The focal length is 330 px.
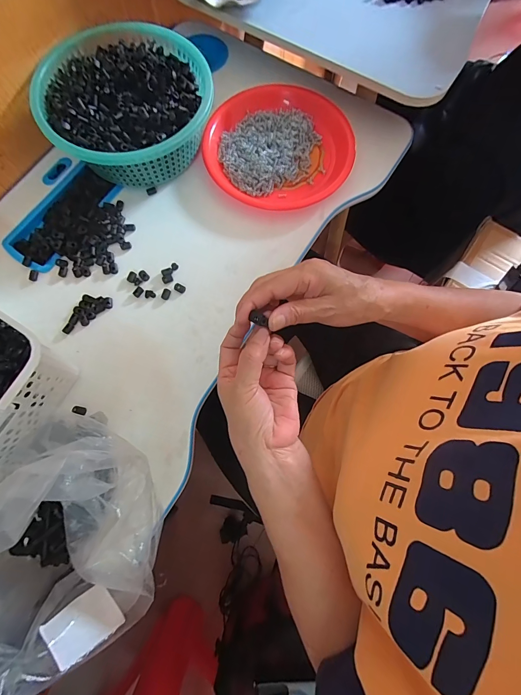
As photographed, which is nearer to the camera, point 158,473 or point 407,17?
point 158,473

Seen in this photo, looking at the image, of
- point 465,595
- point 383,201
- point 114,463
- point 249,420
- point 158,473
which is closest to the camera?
point 465,595

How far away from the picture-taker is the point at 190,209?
495mm

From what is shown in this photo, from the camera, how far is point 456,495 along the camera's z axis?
0.181 meters

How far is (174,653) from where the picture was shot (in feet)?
2.493

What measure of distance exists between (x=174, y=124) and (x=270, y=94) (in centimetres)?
19.2

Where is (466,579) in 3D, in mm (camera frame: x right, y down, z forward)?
(102, 115, 162)

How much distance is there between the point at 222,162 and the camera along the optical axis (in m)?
0.518

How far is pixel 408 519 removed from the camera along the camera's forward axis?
19.9 centimetres

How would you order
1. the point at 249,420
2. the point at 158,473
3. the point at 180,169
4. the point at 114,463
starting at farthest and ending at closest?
the point at 180,169 → the point at 158,473 → the point at 114,463 → the point at 249,420

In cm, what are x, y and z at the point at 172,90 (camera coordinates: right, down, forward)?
(-12.7, -37.1, 47.2)

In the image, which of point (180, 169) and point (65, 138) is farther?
point (180, 169)

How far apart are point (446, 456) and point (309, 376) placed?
0.430m

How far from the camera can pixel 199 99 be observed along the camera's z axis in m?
0.491

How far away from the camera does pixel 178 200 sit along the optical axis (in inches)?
19.78

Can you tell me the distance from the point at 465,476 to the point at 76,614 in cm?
37.3

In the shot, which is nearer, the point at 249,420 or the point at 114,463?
the point at 249,420

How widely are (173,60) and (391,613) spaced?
27.31 inches

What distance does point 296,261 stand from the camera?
0.486 metres

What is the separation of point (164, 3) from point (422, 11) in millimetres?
447

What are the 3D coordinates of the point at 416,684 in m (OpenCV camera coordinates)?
(0.079, 0.171, 0.166)

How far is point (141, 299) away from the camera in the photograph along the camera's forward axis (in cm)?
46.7

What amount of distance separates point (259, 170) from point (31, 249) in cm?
36.3
